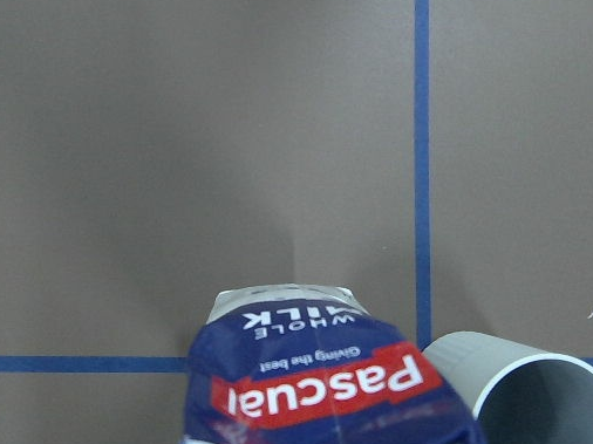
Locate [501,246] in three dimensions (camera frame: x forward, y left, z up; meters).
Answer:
(0.375, -0.138, -0.017)

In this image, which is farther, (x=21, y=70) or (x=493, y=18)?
(x=493, y=18)

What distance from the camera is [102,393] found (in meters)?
0.335

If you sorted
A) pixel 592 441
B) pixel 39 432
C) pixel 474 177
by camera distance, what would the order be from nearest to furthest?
pixel 592 441, pixel 39 432, pixel 474 177

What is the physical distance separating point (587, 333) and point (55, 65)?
1.296ft

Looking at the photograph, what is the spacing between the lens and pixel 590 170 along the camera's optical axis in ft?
1.267

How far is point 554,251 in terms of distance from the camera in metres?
0.380

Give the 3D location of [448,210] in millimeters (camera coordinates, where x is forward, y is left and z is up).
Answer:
(371, -102, 8)

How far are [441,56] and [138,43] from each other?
0.663 feet

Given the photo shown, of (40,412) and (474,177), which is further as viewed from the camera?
(474,177)

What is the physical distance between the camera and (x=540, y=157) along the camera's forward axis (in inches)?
15.03

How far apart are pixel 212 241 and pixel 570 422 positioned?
23.1 centimetres

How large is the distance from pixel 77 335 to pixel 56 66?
6.76 inches

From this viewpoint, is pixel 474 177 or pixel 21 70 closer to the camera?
pixel 21 70

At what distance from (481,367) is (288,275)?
0.128m

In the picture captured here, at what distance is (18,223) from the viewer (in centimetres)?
33.4

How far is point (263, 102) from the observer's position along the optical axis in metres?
0.358

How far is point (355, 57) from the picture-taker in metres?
0.367

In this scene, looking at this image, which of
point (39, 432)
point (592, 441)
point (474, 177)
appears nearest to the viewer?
point (592, 441)

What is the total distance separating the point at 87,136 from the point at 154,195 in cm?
5.6

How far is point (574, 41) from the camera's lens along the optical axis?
1.277 feet

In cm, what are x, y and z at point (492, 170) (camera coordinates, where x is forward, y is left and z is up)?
(37.7, -13.3, 3.5)

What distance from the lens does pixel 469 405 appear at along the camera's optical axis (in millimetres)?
267
